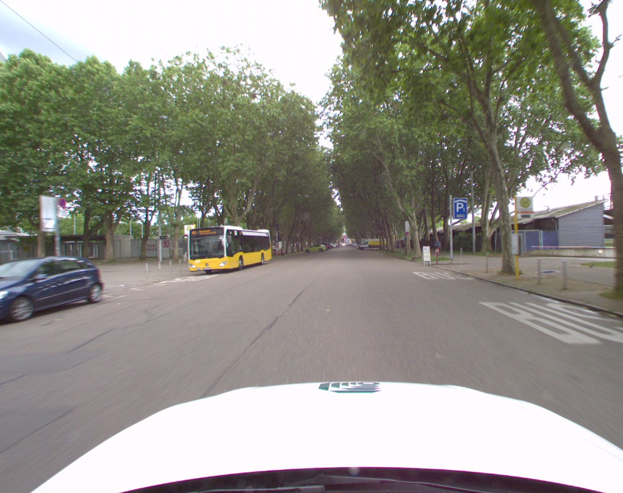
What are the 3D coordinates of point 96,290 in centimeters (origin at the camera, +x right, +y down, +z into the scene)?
(-687, 141, 1279)

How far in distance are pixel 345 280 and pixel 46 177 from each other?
118 ft

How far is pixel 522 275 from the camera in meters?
15.3

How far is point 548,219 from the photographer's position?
1402 inches

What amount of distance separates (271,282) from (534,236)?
29372 millimetres

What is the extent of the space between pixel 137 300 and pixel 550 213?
1543 inches

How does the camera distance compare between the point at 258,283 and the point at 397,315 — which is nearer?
the point at 397,315

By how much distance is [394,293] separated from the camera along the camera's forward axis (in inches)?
438

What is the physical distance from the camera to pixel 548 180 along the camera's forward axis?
3979 cm

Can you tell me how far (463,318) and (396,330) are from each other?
5.64 ft

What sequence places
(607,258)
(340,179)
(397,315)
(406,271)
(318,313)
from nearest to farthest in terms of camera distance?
(397,315) → (318,313) → (406,271) → (607,258) → (340,179)

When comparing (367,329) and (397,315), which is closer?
(367,329)

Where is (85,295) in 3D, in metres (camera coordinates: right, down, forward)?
(-6.95, 1.51, 12.32)

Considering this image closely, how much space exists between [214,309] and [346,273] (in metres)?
10.8

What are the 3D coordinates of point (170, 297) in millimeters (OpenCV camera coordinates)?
(-4500, 1648, 12626)

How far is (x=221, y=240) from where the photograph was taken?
78.5 feet

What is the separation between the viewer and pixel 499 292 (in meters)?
11.3

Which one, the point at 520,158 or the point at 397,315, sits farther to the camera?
the point at 520,158

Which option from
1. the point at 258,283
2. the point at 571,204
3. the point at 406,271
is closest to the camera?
the point at 258,283

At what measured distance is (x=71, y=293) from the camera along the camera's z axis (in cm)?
1162

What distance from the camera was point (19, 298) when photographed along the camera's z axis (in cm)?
986

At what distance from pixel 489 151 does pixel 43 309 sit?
686 inches

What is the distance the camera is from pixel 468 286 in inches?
505
